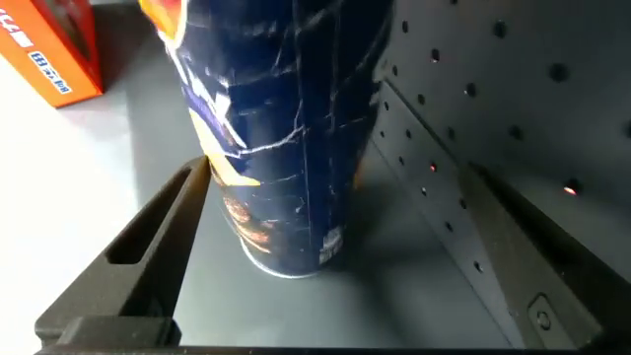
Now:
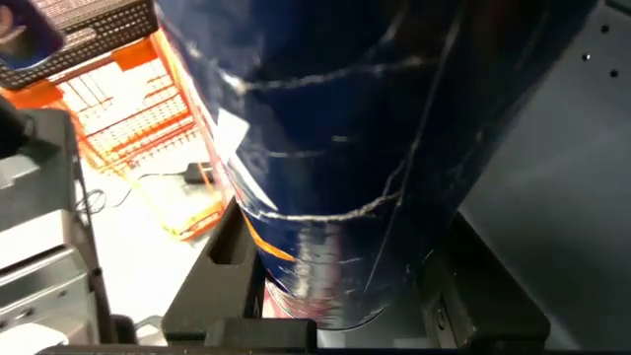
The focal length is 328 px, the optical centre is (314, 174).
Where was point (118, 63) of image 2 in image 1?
out of view
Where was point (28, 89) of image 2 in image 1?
out of view
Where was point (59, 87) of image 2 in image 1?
out of view
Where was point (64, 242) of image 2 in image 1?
out of view
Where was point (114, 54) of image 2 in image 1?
out of view
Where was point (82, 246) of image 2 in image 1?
out of view
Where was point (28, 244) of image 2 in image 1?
out of view
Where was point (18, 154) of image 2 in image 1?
out of view
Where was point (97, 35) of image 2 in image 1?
out of view
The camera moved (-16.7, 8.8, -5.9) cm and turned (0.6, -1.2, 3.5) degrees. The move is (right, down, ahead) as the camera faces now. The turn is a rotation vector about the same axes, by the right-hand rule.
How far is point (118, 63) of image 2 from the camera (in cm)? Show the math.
Same point in image 1: out of view, so can't triangulate
Estimated depth ≈ 62.0 cm
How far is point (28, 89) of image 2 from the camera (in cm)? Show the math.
Same point in image 1: out of view, so can't triangulate
Estimated depth ≈ 58.1 cm
